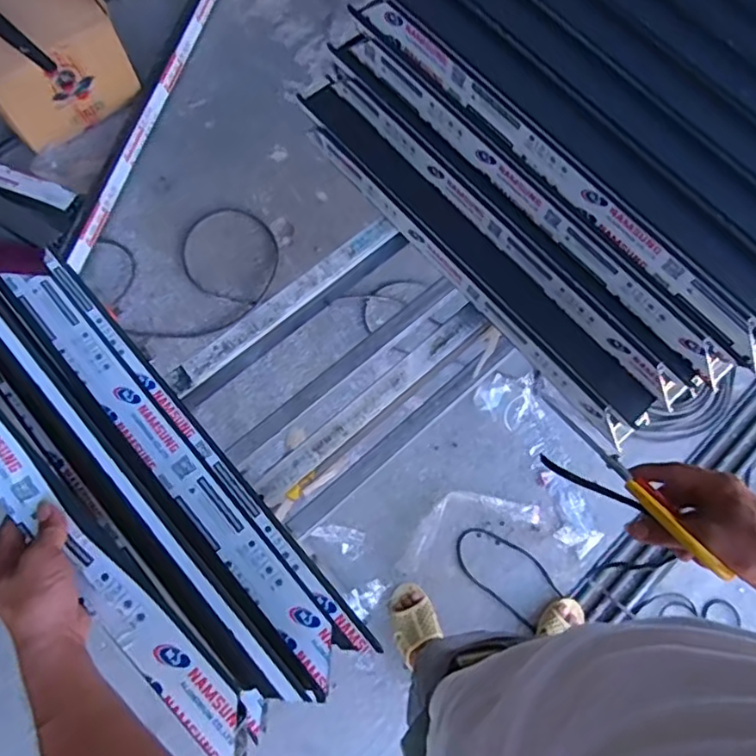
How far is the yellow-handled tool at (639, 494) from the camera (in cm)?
55.0
